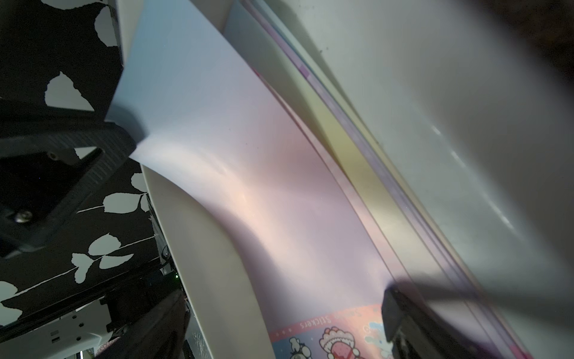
Input: Distance of the surface at (x=371, y=248) from the lens?
[A] 15 centimetres [B] 10 centimetres
Output: [B]
Input: which is deeper the surface at (x=380, y=179) or the surface at (x=200, y=280)
[A] the surface at (x=380, y=179) [B] the surface at (x=200, y=280)
Output: [B]
Input: In this picture, how far from the camera is the surface at (x=160, y=217)?
[A] 4 centimetres [B] 7 centimetres [C] 13 centimetres [D] 2 centimetres
Output: [C]
Input: Please report the distance between the lens and the surface at (x=305, y=320).
[A] 13 centimetres [B] 9 centimetres [C] 6 centimetres [D] 4 centimetres
Output: [A]
